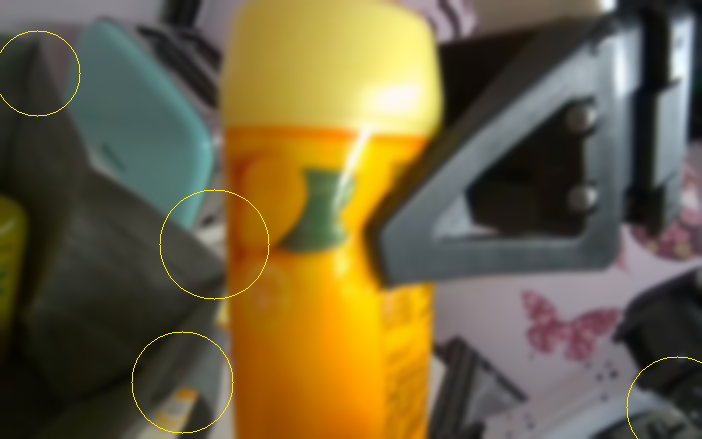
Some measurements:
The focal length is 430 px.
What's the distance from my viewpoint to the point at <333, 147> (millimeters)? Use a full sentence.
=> From the viewpoint of this photo, the point at <333, 147> is 95 mm away.
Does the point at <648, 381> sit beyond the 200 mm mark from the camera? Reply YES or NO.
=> YES
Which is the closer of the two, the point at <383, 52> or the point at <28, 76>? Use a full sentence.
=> In the depth comparison of the point at <383, 52> and the point at <28, 76>, the closer one is the point at <383, 52>.
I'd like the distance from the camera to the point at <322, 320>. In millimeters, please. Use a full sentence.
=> The z-distance from the camera to the point at <322, 320> is 100 mm.
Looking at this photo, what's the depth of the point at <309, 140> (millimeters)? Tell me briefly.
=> The point at <309, 140> is at a depth of 94 mm.
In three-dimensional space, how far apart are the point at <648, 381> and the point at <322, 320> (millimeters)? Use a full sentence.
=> The distance of the point at <648, 381> from the point at <322, 320> is about 390 mm.
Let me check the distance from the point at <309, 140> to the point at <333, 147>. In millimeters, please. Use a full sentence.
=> The direct distance between the point at <309, 140> and the point at <333, 147> works out to 5 mm.
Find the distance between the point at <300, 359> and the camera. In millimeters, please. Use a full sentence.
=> In camera coordinates, the point at <300, 359> has a depth of 102 mm.
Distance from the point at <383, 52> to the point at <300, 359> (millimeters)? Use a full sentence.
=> Between the point at <300, 359> and the point at <383, 52>, the distance is 68 mm.
